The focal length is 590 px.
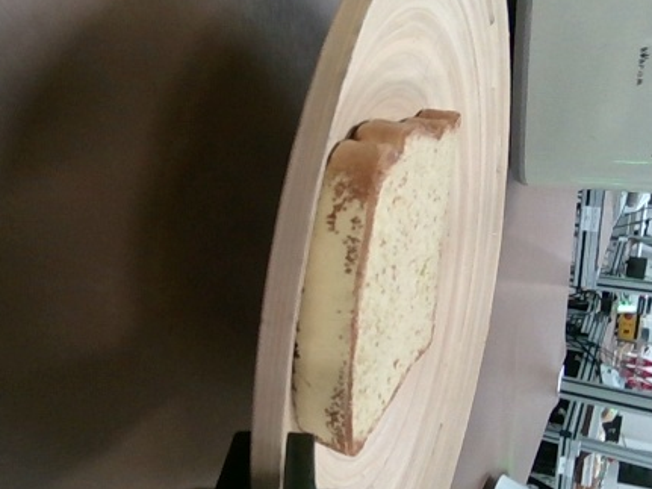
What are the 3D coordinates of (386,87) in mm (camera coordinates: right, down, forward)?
(22, -57, 214)

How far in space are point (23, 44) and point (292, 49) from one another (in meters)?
0.129

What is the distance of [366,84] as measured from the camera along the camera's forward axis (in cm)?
20.0

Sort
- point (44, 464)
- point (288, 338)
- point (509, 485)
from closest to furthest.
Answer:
point (288, 338), point (44, 464), point (509, 485)

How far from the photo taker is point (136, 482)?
0.198 meters

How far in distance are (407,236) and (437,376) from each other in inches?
5.62

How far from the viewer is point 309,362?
17.1 centimetres

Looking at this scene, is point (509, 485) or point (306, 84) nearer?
point (306, 84)

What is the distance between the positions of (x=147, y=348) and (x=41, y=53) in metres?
0.098

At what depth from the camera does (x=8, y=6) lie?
145mm

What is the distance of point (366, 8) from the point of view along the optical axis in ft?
0.497

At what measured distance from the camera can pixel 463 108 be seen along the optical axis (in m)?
0.284

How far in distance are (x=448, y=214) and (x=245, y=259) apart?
4.25 inches

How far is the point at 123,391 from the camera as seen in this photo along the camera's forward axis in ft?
0.623

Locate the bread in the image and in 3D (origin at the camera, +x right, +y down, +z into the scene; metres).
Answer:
(389, 277), at (0.020, 0.011, 0.188)

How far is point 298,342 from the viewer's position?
0.558 feet

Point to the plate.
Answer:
(469,124)

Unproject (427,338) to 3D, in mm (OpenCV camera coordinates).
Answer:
(44, 41, 256)

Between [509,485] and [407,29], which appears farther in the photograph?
[509,485]
